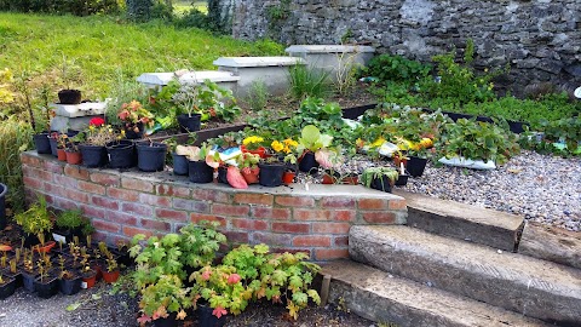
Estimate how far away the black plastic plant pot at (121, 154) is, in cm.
332.4
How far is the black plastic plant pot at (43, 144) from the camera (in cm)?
367.8
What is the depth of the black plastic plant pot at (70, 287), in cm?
303.9
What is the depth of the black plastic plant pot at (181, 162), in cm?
320.1
